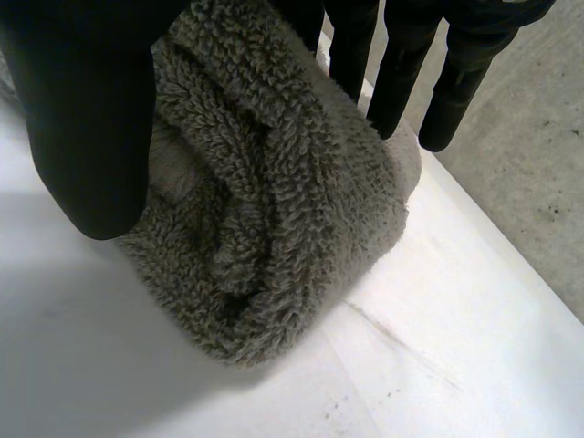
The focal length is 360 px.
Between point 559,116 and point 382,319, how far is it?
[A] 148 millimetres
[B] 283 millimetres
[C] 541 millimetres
C
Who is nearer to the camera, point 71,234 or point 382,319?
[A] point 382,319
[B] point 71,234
B
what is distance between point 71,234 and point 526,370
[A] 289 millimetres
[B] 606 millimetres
A
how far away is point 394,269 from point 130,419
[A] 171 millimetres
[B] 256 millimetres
A
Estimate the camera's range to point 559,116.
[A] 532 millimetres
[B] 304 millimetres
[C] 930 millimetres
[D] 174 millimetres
A
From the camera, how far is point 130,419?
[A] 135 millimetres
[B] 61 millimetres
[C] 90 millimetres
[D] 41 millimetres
C
